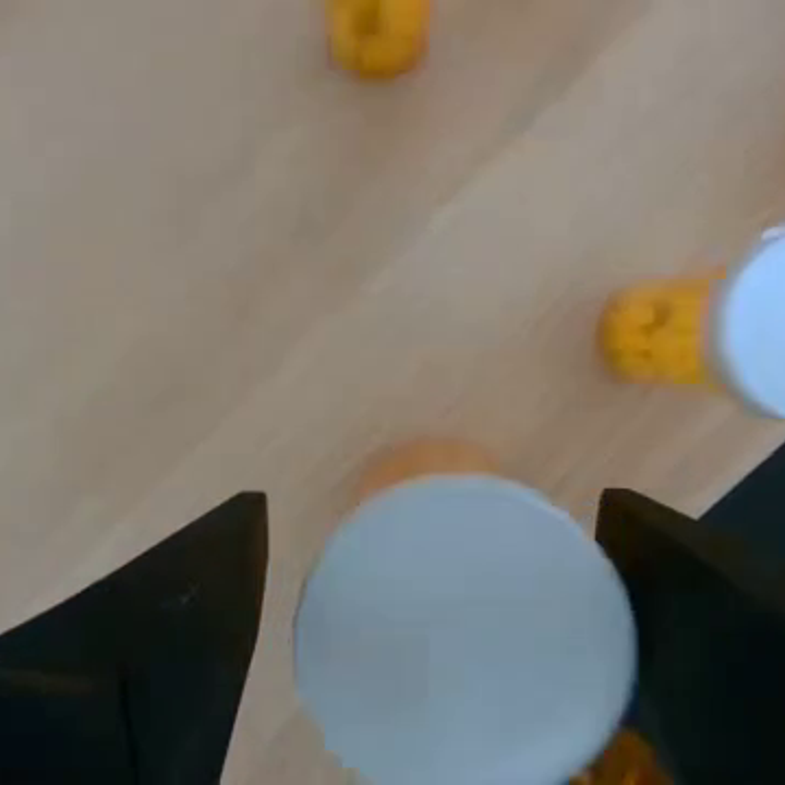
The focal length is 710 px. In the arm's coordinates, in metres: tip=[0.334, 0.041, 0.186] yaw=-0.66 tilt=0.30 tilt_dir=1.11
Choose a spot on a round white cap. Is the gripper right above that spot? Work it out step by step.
Round white cap: at (467, 622)
Spot straight below the gripper: (431, 514)
Offset right in the picture ≈ 0.005 m
Offset up in the picture ≈ -0.010 m
Picture right, in the arm's axes = (cos(yaw), sin(yaw)) = (cos(-0.66), sin(-0.66)) = (0.790, -0.613)
Picture up, in the arm's axes = (-sin(yaw), cos(yaw)) = (0.613, 0.790)
Move = offset right × picture right + offset up × picture up = 0.005 × (0.790, -0.613) + (-0.010) × (0.613, 0.790) = (-0.002, -0.011) m
Goal = tip + move = (0.334, 0.041) + (-0.002, -0.011) = (0.332, 0.030) m
Length of the move = √((-0.002)² + (-0.011)²) = 0.011 m
Lined up (within 0.02 m)? 0.011 < 0.02, so yes
